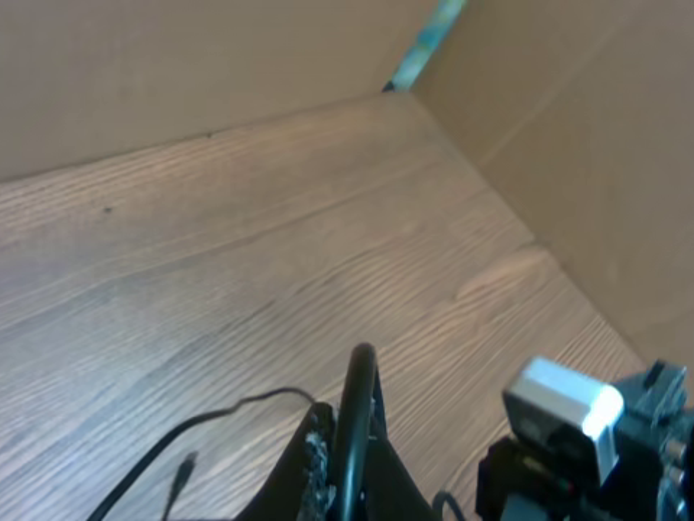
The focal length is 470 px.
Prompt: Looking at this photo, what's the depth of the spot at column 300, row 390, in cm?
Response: Around 51.9 cm

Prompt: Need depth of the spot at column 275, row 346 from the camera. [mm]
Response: Around 534 mm

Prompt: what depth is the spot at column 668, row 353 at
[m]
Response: Around 0.749 m

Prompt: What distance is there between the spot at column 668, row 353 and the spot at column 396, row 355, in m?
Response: Around 0.481 m

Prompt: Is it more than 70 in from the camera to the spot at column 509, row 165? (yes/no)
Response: No

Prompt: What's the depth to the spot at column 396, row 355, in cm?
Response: Around 59.3 cm

